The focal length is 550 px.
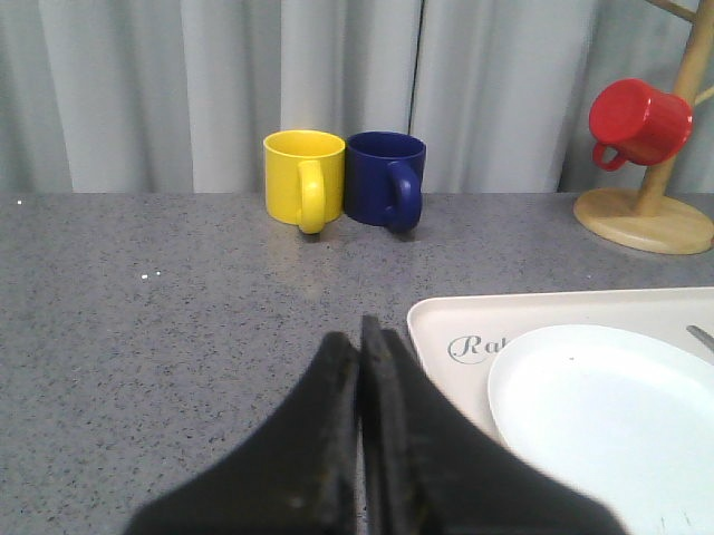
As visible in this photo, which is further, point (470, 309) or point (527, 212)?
point (527, 212)

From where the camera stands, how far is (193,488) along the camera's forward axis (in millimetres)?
63

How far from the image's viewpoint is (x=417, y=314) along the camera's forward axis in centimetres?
45.2

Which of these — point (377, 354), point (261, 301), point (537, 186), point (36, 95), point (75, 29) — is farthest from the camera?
point (537, 186)

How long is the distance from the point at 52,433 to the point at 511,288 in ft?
1.235

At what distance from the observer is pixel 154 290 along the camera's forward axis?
1.555 ft

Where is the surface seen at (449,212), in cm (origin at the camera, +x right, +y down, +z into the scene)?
(10.7, -3.6, 64.3)

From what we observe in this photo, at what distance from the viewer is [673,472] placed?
0.333 metres

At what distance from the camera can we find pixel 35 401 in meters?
0.359

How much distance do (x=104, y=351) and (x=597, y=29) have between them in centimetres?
59.1

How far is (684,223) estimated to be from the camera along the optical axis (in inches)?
24.36

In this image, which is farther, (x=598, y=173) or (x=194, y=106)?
(x=598, y=173)

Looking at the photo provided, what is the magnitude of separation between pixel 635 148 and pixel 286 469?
0.556m

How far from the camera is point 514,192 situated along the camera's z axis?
702mm

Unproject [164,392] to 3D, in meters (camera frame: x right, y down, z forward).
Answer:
(-0.130, 0.101, 0.370)

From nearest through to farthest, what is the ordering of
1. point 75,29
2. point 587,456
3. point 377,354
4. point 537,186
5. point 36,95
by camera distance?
point 377,354 → point 587,456 → point 75,29 → point 36,95 → point 537,186

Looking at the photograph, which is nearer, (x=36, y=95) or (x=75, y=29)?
(x=75, y=29)

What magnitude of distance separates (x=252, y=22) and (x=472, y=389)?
17.50 inches

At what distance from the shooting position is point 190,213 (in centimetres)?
60.6

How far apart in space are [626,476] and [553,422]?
0.051 meters

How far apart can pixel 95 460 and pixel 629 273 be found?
0.480 metres

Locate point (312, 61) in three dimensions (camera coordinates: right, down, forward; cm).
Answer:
(-4.9, -19.7, 59.6)

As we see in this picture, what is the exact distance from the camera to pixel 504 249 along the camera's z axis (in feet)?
1.865
